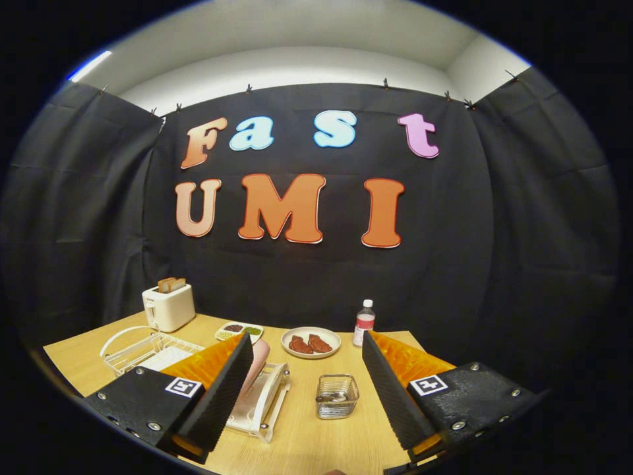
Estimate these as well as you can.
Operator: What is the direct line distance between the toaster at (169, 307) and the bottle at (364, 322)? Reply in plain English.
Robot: About 62.5 cm.
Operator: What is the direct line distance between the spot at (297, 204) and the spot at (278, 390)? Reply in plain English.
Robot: About 71.2 cm.
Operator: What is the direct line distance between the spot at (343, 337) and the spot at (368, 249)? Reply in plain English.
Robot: About 38.0 cm.
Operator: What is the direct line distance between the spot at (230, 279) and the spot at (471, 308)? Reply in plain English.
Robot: About 105.7 cm.
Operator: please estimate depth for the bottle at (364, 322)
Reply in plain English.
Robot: Roughly 59.3 cm from the viewpoint.
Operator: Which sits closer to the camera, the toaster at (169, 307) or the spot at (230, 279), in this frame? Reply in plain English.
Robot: The toaster at (169, 307) is closest.
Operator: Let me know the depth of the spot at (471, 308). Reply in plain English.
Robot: About 70.5 cm from the camera.
